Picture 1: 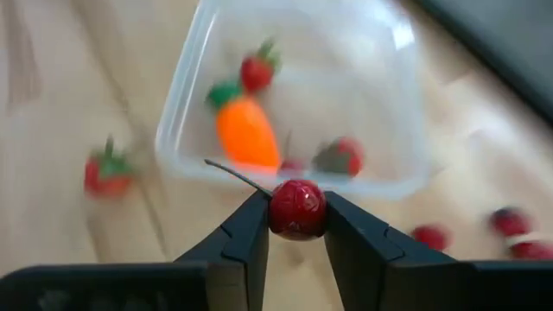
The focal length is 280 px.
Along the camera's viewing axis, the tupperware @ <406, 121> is 27.4 centimeters out.
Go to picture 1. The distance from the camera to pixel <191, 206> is 22.7 centimeters.
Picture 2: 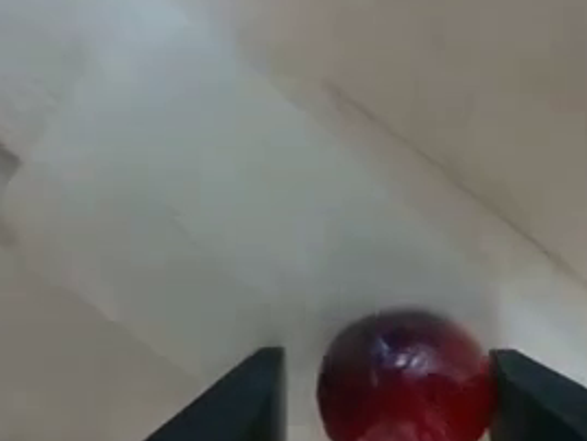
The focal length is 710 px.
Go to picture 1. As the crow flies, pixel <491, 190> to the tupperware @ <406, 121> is 9.4 centimeters.
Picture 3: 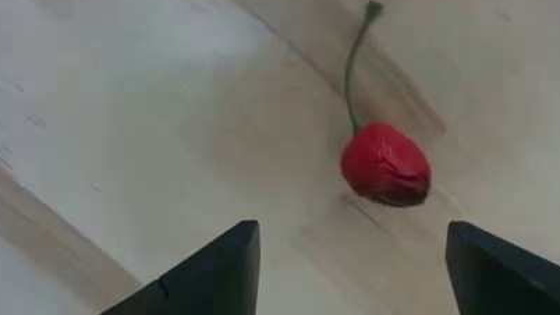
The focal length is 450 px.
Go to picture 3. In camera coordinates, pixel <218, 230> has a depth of 14.0 centimeters.
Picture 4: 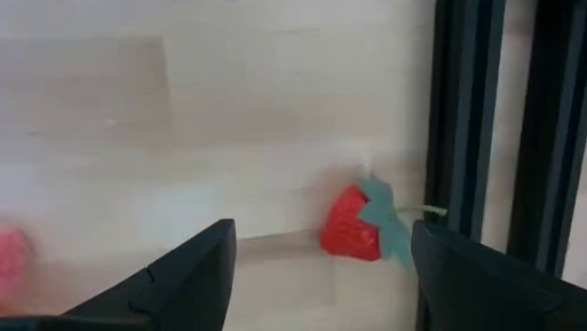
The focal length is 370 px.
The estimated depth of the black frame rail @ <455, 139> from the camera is 16.5 centimeters.
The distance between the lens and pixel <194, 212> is 16.4 centimeters.
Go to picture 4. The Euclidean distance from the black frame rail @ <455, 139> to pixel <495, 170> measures 4.7 centimeters.
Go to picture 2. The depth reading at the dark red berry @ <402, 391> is 9.4 centimeters.
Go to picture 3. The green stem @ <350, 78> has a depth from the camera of 12.0 centimeters.
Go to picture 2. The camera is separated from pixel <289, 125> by 9.8 centimeters.
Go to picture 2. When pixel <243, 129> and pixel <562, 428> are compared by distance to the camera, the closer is pixel <562, 428>.
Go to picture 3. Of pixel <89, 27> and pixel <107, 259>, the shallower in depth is pixel <89, 27>.
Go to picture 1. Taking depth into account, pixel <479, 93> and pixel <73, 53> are 42.4 centimeters apart.
